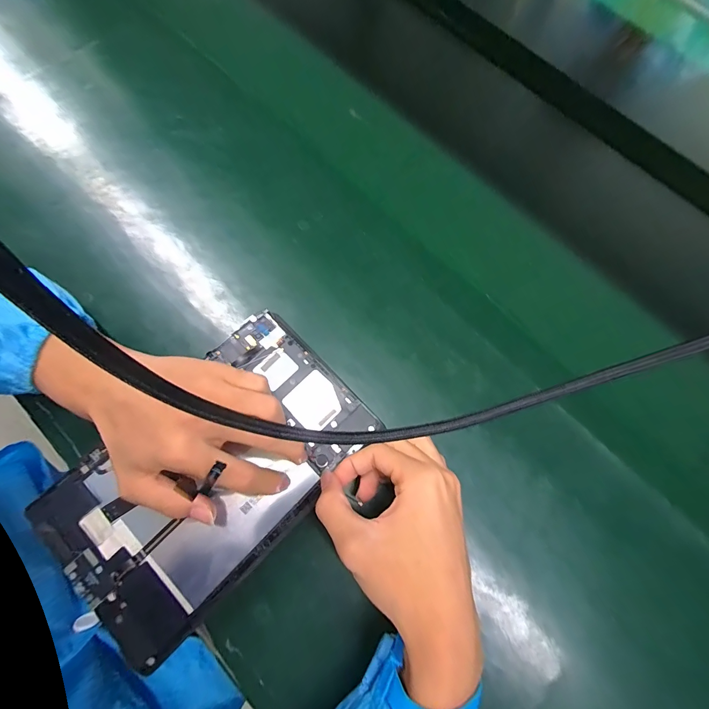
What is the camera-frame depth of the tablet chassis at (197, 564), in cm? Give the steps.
Edge pixels: (80, 597), (326, 364)
Actual size across the view: about 27.5 cm
Size in the image = sqrt((326 - 80)^2 + (597 - 364)^2) = 339 px
Focal length: about 350 px
Distance from the camera = focal length * actual size / size in the image = 350 * 27.5 / 339 = 28.4 cm
